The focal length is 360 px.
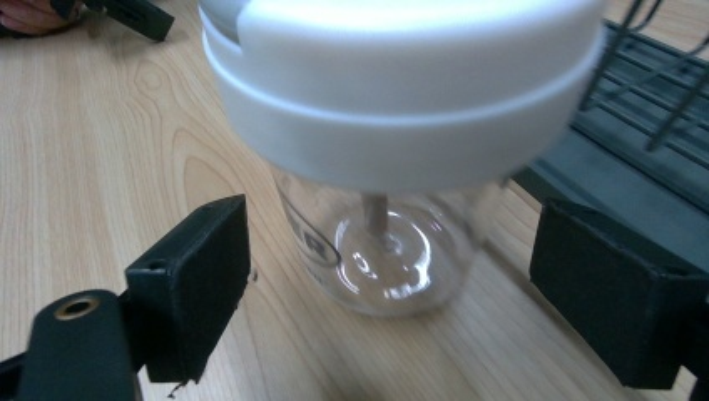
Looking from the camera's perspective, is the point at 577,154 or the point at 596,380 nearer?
the point at 596,380

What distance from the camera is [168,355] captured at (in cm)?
6.4

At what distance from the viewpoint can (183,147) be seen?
0.206 meters

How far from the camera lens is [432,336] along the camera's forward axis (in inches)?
5.28

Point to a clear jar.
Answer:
[393, 243]

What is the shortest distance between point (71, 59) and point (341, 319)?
292 mm

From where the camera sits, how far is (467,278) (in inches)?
5.81

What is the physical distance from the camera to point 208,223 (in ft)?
0.251

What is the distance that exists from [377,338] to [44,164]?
206 millimetres

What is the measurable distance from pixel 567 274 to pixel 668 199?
105 mm

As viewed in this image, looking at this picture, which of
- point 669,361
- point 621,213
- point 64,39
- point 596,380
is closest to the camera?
point 669,361

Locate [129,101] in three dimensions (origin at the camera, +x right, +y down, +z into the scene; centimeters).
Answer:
(-14.7, -6.5, 23.6)

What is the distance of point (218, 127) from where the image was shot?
0.216 m

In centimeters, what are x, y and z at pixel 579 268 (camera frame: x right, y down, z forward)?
(4.8, 1.5, 7.8)

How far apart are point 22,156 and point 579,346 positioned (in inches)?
11.49

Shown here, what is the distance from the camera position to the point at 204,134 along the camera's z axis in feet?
0.695

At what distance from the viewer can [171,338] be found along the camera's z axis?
0.063 metres

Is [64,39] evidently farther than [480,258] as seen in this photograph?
Yes
